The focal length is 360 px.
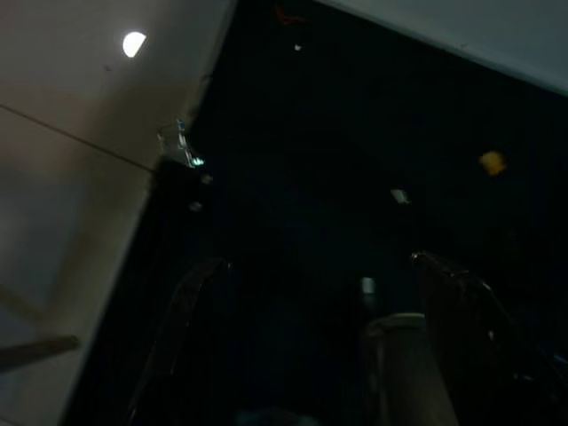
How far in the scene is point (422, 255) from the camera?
0.106 meters

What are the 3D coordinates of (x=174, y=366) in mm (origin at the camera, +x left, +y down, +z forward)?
(21, 29, 67)

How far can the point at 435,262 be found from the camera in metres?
0.098

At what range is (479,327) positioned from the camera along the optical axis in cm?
7.4

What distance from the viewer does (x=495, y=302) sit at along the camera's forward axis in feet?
0.258

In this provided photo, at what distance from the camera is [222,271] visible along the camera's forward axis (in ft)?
0.323

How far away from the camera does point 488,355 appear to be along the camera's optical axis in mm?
70

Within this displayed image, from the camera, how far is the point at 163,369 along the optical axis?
66mm

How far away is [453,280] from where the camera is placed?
3.41 inches

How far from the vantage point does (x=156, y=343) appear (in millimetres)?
72
